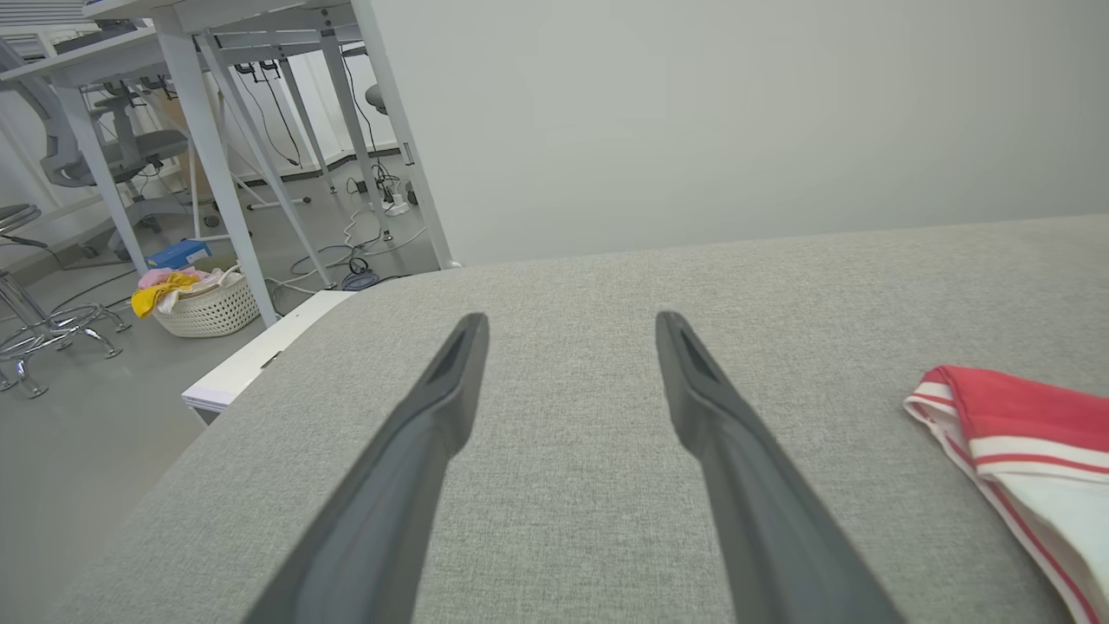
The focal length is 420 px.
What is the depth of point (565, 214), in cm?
68.6
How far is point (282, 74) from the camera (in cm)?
207.8
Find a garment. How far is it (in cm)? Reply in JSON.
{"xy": [144, 300], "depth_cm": 110.6}
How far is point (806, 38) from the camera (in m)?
0.501
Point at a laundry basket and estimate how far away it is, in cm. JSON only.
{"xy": [213, 313], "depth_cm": 116.0}
